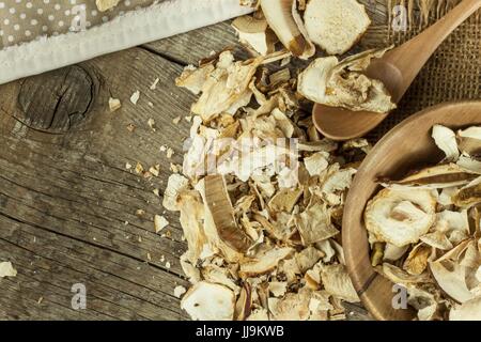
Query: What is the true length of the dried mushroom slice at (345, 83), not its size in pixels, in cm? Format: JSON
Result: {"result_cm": 6.0}
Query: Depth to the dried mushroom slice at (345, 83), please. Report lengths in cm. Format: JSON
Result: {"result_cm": 67.1}
